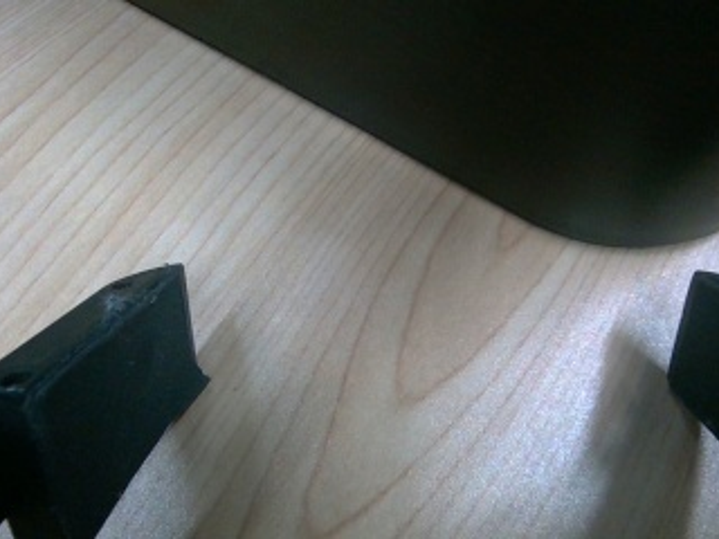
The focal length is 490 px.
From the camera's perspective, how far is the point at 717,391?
72 millimetres

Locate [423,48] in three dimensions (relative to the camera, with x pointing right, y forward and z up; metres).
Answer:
(0.011, 0.084, 0.039)

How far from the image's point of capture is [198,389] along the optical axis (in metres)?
0.093

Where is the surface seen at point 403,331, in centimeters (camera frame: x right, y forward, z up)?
(0.9, 9.8, -1.2)

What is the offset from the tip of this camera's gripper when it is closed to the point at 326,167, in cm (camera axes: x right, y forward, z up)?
(-2.4, 0.4, 3.1)

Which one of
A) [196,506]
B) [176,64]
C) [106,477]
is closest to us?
[106,477]

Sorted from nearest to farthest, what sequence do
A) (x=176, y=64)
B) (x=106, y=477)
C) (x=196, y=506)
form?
1. (x=106, y=477)
2. (x=196, y=506)
3. (x=176, y=64)

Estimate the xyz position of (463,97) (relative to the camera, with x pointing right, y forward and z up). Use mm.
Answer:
(19, 88, 31)

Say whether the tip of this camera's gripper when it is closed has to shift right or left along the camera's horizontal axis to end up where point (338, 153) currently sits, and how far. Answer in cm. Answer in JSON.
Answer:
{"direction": "left", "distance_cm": 2.1}

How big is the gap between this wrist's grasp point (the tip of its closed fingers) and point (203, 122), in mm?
71

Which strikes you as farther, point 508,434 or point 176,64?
point 176,64

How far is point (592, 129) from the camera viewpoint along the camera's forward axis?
0.248 ft

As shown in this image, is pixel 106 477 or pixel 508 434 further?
pixel 508 434

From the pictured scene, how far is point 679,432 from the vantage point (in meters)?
0.087

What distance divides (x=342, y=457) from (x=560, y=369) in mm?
45

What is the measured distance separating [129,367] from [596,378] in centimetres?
8.2

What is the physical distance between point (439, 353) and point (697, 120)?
0.058m

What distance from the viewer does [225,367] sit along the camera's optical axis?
0.097m

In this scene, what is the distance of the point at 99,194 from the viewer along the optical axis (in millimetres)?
115

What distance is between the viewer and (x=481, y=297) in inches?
3.94

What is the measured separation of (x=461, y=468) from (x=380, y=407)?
0.018 meters

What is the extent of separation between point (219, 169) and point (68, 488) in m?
0.076

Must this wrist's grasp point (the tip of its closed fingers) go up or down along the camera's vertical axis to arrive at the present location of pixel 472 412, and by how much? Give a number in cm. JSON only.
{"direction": "down", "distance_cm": 2.0}

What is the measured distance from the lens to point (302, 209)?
111 millimetres

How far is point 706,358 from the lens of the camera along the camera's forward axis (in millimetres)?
74

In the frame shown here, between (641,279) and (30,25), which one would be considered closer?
(641,279)
